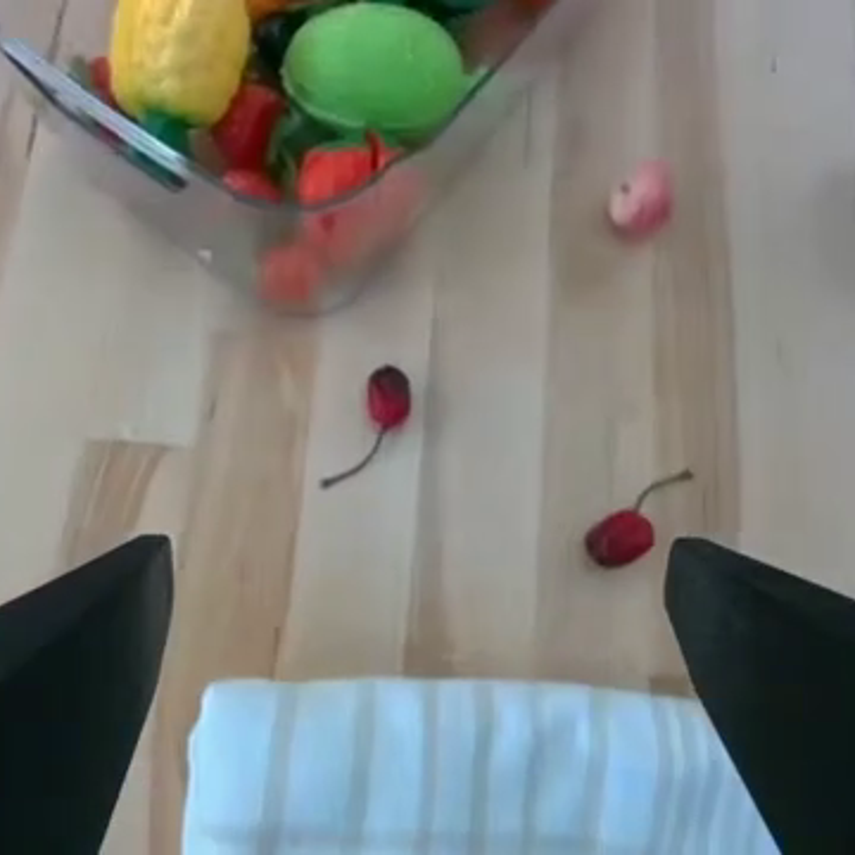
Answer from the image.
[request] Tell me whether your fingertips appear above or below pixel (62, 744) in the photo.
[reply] Above.
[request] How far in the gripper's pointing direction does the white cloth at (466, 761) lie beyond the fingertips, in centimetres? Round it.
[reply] Roughly 10 centimetres.
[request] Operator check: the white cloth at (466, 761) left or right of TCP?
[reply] Right.
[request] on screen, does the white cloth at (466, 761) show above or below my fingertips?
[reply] Below.
